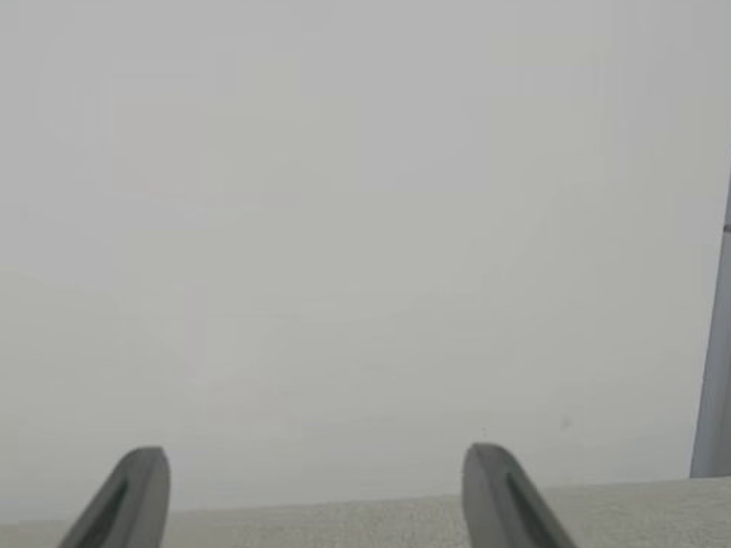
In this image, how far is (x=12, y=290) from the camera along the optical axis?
21.12 inches

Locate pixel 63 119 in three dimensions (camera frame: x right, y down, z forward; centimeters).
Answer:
(-20.9, -10.7, 50.5)

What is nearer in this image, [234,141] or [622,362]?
[234,141]

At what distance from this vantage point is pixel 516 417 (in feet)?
1.958

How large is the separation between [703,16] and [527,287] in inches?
8.30

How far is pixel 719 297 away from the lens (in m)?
0.651

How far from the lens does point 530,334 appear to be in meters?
0.577

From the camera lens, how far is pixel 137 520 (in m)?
0.095

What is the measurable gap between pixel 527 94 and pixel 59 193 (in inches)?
13.18

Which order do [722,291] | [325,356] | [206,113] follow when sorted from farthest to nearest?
[722,291]
[325,356]
[206,113]

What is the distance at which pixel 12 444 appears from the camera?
57.4cm

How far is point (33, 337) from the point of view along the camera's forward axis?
549mm

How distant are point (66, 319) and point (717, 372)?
553 mm

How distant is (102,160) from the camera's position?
51.5 cm

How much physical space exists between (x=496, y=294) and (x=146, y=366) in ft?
0.905

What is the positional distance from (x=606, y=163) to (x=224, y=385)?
0.327m

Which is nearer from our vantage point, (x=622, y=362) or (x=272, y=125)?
(x=272, y=125)

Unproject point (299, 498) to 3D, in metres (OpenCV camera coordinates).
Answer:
(-0.055, 0.190, 0.604)

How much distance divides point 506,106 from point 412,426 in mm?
254

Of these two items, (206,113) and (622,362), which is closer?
(206,113)

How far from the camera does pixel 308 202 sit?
534 mm

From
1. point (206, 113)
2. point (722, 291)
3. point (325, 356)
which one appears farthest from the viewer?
point (722, 291)

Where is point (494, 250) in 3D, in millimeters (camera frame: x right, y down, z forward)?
(95, -16, 555)
